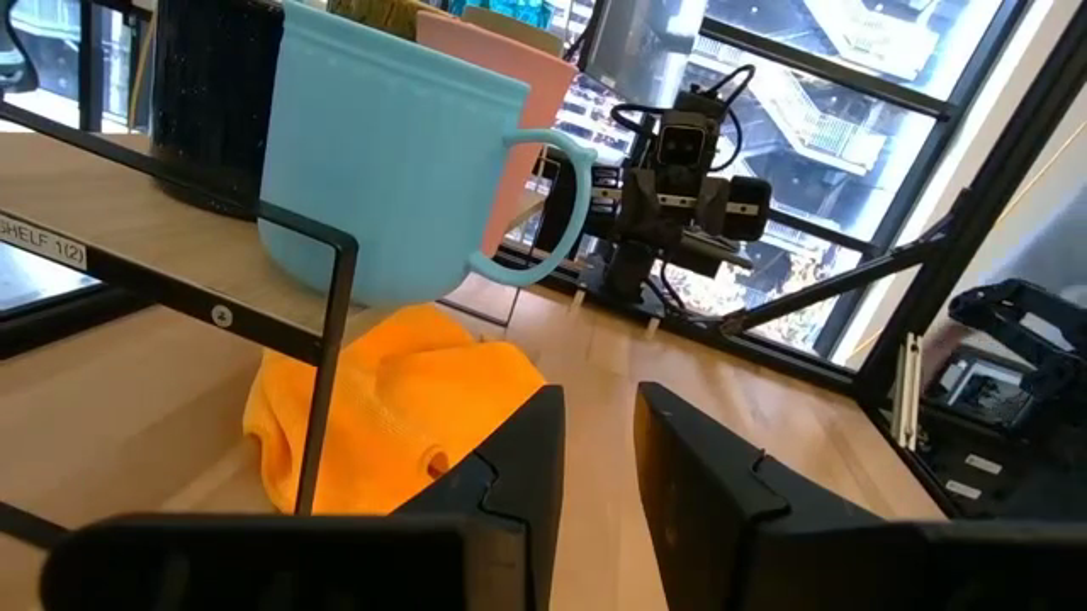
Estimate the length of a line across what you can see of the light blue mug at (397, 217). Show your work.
Real size ≈ 8.8 cm
Opposite edges: (367, 303), (453, 58)
Apparent size = √((453 - 367)² + (303 - 58)²) = 260 px
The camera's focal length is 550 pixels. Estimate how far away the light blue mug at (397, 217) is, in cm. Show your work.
Distance from the camera = focal length × real size / apparent size = 550 × 8.8 / 260 = 18.6 cm
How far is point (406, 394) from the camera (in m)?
0.402
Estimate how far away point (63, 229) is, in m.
0.185
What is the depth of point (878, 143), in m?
2.824
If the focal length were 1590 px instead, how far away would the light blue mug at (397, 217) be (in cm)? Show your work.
Distance from the camera = focal length × real size / apparent size = 1590 × 8.8 / 260 = 53.8 cm
